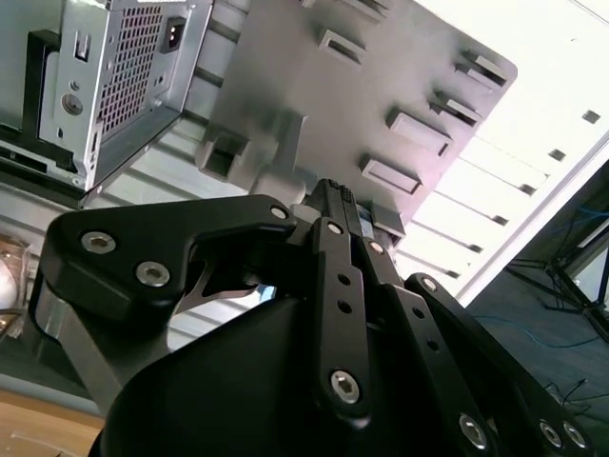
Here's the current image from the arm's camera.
Does the camera see the point at (594, 217) at a greater distance than the point at (455, 129)?
(1) Yes
(2) No
Answer:
1
Need to know the nearer one: the point at (506, 54) or the point at (194, 411).
(1) the point at (194, 411)
(2) the point at (506, 54)
Answer:
1
Let me know the depth of the point at (548, 31).
(1) 5.9 inches
(2) 11.6 inches
(3) 22.8 inches
(4) 45.1 inches
Answer:
2
The point at (40, 282) or the point at (533, 163): which one is nearer the camera?
(1) the point at (40, 282)
(2) the point at (533, 163)
Answer:
1
